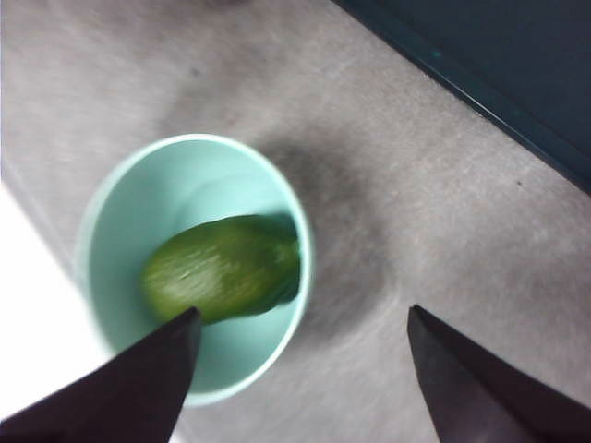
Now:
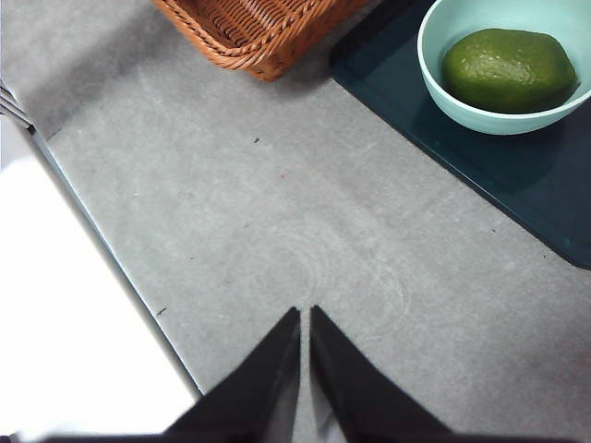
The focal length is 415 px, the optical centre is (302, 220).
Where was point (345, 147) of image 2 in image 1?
[310, 71]
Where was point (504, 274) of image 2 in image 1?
[533, 247]
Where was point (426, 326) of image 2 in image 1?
hidden
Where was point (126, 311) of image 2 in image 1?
[75, 304]
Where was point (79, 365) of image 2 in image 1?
[38, 364]
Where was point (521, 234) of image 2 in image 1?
[561, 187]
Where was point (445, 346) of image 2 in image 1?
hidden
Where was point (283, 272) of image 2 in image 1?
hidden
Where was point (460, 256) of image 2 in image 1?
[470, 223]
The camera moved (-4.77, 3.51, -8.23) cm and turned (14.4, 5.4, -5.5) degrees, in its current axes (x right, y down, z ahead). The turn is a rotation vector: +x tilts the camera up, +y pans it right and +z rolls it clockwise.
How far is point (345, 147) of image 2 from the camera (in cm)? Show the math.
Same point in image 1: (310, 71)
Lens distortion: small
Without the rotation = (310, 71) rotated by (-14.4, -5.4, 5.5) degrees = (280, 180)
Disparity in x = 280 - 345 = -65 px
Pixels from centre = 280 - 302 = -22 px
Depth = (focal length × move right - pixels from centre × move ahead) / disparity = (415 × (-4.77) - (-22) × (-8.23)) / (-65) = (-1979.55 - 181.06) / (-65) = -2160.61 / (-65) = 33.2 cm
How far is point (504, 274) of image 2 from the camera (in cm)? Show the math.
Same point in image 1: (533, 247)
Lens distortion: small
Without the rotation = (533, 247) rotated by (-14.4, -5.4, 5.5) degrees = (486, 373)
Disparity in y = 373 - 274 = 99 px
Pixels from centre = 373 - 220 = 153 px
Depth = (focal length × move down - pixels from centre × move ahead) / disparity = (415 × 3.51 - 153 × (-8.23)) / 99 = (1456.65 - (-1259.19)) / 99 = 2715.84 / 99 = 27.4 cm
